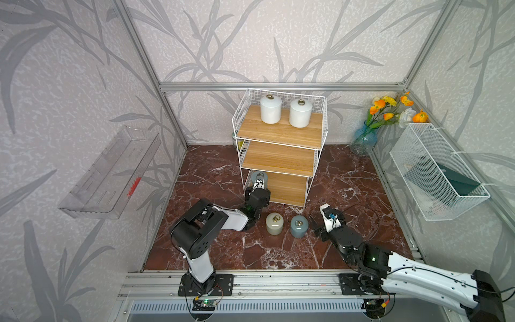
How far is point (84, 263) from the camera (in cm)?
60.6
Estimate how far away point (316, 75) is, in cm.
94.9
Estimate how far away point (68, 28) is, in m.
0.56
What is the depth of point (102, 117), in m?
0.67
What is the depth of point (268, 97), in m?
0.68
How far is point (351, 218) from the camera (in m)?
0.93
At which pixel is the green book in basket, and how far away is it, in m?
(440, 177), 0.643 m
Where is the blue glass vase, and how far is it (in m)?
(364, 141), 1.110 m
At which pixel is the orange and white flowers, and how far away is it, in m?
(385, 110), 1.038 m
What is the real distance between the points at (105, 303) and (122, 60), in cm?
88.0
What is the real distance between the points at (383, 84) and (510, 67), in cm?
43.7
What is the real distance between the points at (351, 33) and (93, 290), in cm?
131.9
